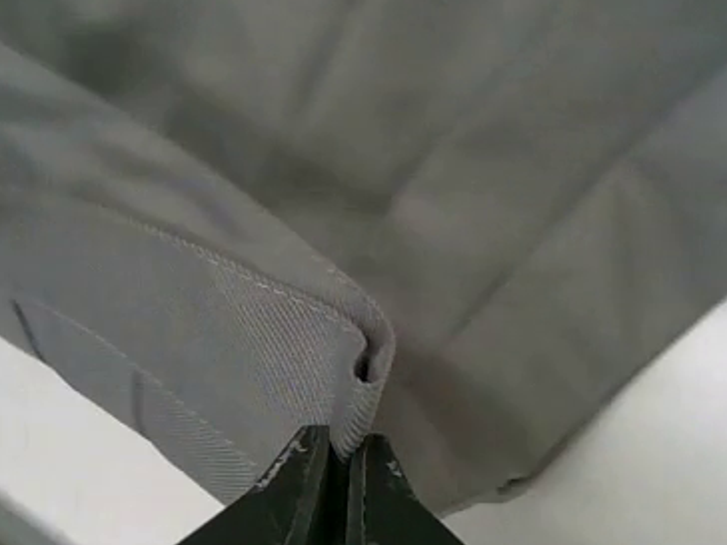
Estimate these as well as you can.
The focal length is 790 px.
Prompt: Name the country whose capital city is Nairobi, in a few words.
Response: Kenya

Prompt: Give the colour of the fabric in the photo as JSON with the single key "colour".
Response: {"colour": "grey"}

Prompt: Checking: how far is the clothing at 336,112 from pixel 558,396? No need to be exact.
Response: 12 cm

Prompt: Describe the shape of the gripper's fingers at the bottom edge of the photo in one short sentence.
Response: They are angular and taper towards their tips.

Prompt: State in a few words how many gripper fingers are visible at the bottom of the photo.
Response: Two fingers

